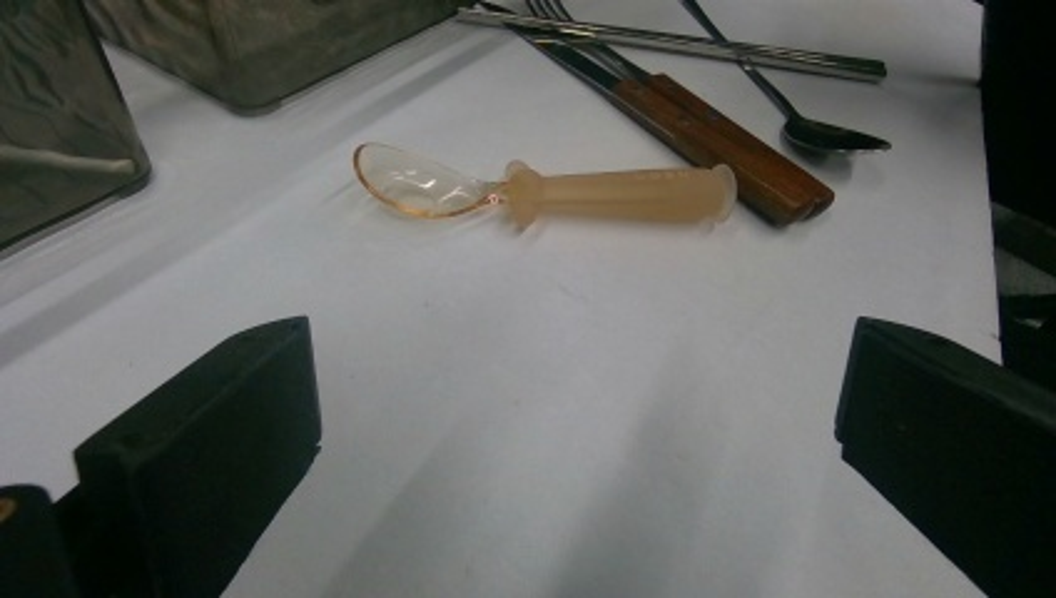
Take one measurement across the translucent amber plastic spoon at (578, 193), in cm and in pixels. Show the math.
Actual size ≈ 12.8 cm
Edge pixels: (363, 180), (733, 203)
Size in pixels = √((733 - 363)² + (203 - 180)²) = 371 px
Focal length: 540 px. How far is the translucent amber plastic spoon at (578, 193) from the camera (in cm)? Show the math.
Depth = focal length · actual size / size in pixels = 540 · 12.8 / 371 = 18.6 cm
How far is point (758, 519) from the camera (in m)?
0.13
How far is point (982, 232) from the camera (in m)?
0.22
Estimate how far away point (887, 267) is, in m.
0.20
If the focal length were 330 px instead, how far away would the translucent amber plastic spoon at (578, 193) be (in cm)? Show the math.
Depth = focal length · actual size / size in pixels = 330 · 12.8 / 371 = 11.4 cm
